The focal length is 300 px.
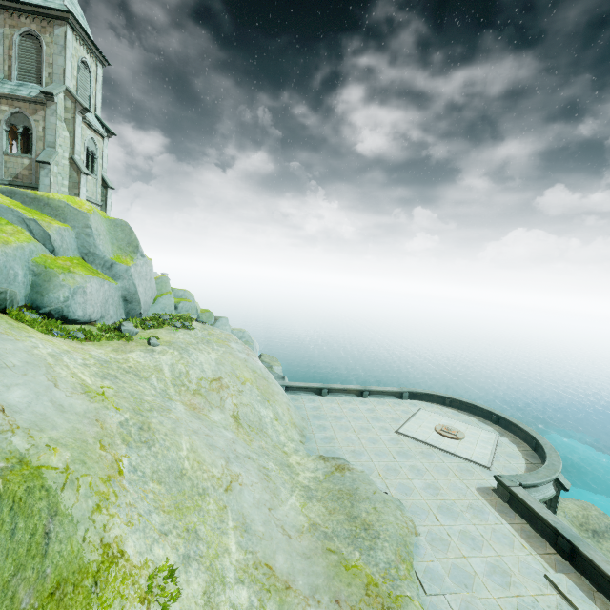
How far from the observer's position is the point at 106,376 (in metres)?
11.7

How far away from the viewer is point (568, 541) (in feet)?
39.5

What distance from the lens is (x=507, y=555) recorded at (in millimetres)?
12039

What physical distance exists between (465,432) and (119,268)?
2630cm

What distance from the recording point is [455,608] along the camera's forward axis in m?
9.70

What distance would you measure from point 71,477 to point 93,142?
2879 centimetres

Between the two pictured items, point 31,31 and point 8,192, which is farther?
point 31,31

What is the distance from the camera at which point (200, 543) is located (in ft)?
29.3

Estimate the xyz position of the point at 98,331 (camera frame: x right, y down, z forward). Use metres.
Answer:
(-11.70, 1.49, 17.30)

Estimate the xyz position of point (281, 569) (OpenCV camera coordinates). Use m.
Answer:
(-0.73, 8.32, 9.59)

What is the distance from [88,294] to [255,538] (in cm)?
1473

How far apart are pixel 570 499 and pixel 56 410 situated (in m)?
37.7

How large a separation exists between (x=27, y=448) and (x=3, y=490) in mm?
998

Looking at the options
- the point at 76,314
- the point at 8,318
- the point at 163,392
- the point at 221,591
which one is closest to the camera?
the point at 221,591

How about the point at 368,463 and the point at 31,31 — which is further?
the point at 31,31

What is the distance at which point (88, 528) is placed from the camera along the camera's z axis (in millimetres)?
7059

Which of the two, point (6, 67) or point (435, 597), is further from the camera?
point (6, 67)

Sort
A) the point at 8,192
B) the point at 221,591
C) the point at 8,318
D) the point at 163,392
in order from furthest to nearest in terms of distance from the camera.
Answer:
the point at 8,192 > the point at 163,392 > the point at 8,318 > the point at 221,591

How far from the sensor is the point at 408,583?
33.2ft

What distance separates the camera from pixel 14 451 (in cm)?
695

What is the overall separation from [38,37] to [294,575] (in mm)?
36355

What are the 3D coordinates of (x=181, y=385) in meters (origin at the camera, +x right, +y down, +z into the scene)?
(-6.19, 4.04, 15.29)

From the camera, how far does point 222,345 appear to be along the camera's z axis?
2150 cm
